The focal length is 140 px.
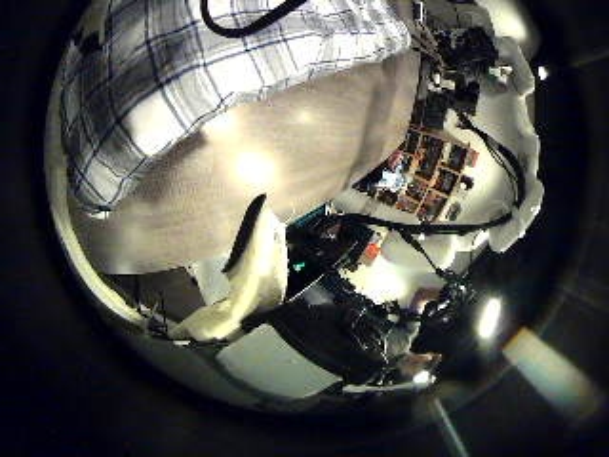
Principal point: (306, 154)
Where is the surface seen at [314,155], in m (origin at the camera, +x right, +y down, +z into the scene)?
(0.013, 0.002, 0.233)

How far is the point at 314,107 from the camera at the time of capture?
19.7cm

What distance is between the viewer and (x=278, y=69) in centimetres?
9.8

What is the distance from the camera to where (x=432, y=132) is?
1.677 metres

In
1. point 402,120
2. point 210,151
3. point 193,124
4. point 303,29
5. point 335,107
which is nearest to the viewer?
point 193,124

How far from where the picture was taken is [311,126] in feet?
0.674

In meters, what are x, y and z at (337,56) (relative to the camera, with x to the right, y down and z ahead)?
(0.032, -0.103, 0.131)

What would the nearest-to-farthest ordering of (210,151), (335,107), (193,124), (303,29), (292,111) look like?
(193,124) → (303,29) → (210,151) → (292,111) → (335,107)

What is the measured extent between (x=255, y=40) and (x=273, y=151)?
0.122 metres

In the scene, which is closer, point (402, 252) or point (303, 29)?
point (303, 29)

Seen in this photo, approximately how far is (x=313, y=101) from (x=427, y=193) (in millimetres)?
2565

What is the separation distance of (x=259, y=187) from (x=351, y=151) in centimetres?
21.5

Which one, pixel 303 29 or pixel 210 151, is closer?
pixel 303 29

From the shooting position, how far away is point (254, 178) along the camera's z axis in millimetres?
168

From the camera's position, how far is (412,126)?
1.848 meters

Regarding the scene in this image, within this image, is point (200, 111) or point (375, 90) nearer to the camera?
point (200, 111)

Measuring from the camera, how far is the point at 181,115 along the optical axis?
2.58 inches

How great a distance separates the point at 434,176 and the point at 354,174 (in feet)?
7.172

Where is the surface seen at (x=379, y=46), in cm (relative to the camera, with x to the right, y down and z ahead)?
(11.4, -16.8, 17.6)

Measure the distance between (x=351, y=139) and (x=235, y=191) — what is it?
0.790ft

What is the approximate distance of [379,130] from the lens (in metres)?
0.402

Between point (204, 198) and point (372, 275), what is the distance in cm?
390.6

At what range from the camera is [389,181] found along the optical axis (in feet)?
4.947
